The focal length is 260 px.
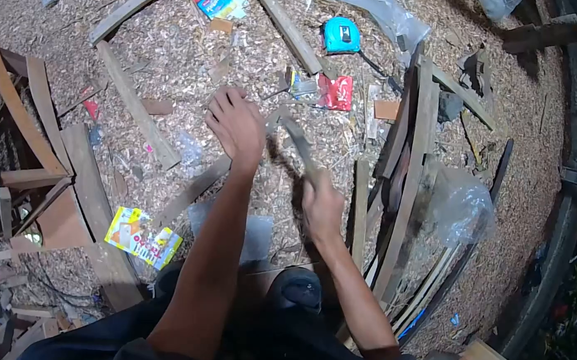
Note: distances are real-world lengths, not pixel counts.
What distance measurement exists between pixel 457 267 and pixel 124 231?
906mm

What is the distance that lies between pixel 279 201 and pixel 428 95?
1.221 feet

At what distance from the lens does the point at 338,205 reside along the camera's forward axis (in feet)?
1.330

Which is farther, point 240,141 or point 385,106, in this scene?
point 385,106

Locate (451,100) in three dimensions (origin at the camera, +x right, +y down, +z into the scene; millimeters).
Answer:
(391, -178, 492)

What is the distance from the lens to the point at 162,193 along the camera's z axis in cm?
45.1

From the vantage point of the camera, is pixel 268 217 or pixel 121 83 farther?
pixel 268 217

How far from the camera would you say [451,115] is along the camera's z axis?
19.72 inches

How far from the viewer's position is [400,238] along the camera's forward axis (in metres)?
0.495

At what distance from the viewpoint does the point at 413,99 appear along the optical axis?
1.581 feet

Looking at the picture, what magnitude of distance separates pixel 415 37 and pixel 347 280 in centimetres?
54.3

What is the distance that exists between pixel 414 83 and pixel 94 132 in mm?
686

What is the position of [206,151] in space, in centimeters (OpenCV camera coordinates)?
(-15.1, -5.1, 45.3)

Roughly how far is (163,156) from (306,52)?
0.318 m

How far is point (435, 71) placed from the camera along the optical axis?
0.490 metres

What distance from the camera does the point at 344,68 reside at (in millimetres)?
473

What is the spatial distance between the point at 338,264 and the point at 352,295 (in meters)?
0.059

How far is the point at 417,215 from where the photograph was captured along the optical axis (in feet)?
1.588

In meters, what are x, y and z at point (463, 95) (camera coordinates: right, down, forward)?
(0.466, -0.208, 0.527)

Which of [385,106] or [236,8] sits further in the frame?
[385,106]

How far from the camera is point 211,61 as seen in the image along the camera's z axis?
41.5 centimetres
